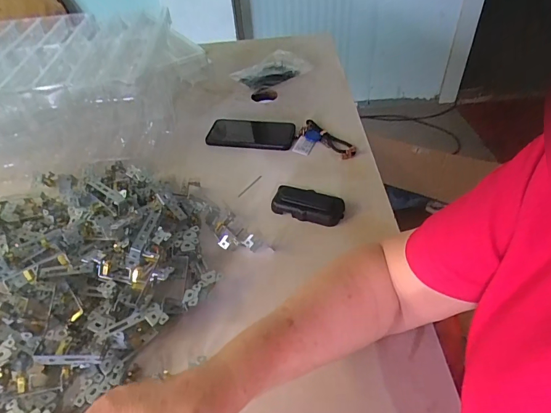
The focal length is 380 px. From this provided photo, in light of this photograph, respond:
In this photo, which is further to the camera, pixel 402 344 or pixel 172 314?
pixel 172 314

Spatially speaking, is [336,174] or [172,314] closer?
[172,314]

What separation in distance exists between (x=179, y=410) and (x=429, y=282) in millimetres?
234

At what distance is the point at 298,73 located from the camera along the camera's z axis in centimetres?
94.6

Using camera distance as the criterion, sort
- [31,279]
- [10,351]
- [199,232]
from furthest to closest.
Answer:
[199,232] → [31,279] → [10,351]

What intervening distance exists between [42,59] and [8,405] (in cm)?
57.8

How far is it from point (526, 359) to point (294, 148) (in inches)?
20.66

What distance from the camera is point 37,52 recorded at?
674 millimetres

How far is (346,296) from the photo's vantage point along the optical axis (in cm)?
35.4

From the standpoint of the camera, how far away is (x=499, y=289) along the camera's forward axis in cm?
28.4

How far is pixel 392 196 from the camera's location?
42.08 inches

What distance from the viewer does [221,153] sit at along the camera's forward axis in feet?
2.369

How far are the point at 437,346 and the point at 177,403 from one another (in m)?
0.281

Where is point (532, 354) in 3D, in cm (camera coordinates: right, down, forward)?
(16.1, 9.2, 23.4)

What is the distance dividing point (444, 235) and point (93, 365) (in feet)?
1.242

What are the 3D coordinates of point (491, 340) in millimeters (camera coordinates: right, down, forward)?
(158, 98, 274)

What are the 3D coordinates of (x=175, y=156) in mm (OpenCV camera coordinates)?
(-188, -95, 710)

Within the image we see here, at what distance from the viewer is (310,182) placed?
62.2 centimetres

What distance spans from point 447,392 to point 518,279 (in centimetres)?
17.0

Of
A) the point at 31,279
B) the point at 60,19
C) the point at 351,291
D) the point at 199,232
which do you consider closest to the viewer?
the point at 351,291

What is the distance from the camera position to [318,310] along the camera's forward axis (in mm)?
335

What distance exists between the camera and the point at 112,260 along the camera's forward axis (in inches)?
19.47

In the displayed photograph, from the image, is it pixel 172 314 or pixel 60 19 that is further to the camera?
pixel 60 19
